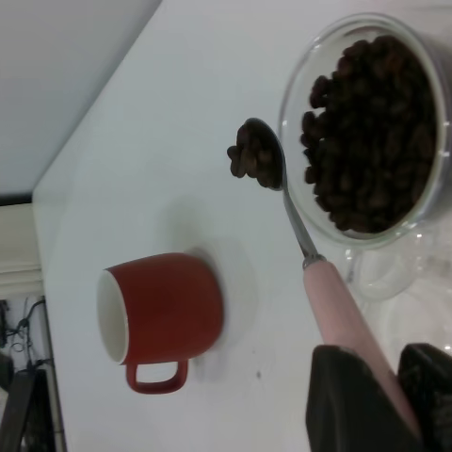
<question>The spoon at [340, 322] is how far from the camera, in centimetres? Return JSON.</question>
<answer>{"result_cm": 13.1}</answer>
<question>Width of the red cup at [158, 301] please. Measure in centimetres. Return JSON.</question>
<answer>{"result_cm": 10.7}</answer>
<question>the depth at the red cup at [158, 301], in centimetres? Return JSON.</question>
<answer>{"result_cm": 44.4}</answer>
